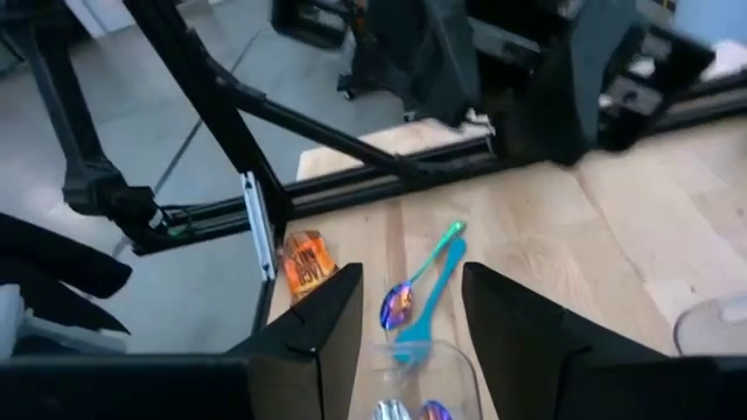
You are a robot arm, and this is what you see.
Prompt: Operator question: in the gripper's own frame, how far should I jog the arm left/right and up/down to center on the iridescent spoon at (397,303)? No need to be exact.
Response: 1 in to the right; 8 in down

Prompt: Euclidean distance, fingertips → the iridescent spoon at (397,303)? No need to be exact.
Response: 13 in

